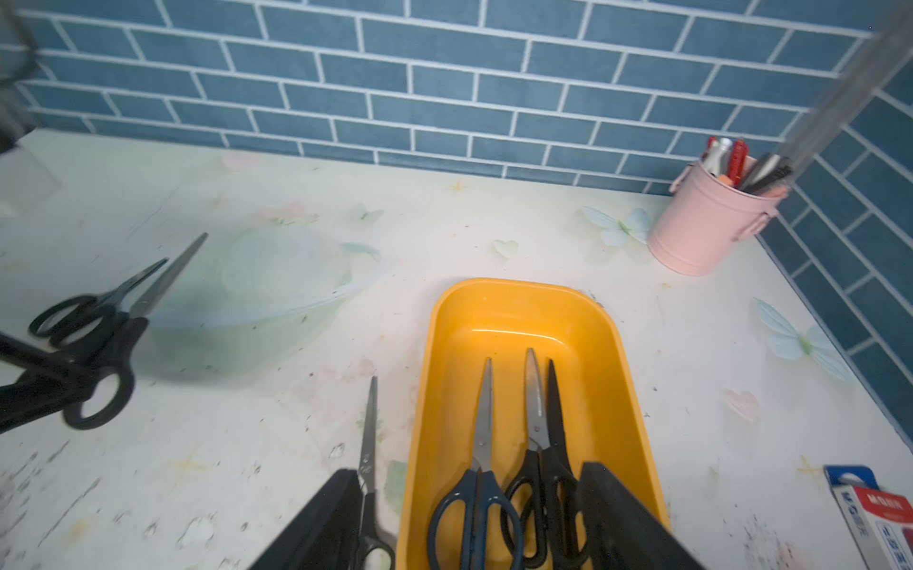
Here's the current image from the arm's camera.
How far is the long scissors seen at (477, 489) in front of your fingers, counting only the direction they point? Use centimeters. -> Approx. 9.8 cm
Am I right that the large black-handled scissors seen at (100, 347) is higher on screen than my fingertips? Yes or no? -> Yes
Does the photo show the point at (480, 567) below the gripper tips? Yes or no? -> Yes
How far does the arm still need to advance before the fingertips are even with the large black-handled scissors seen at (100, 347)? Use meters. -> Approx. 0.089 m
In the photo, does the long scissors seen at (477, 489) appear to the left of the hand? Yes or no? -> No
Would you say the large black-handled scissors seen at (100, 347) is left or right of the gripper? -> Left
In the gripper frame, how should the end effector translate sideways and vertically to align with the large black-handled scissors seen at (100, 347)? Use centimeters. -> Left by 21.1 cm / down by 2.1 cm
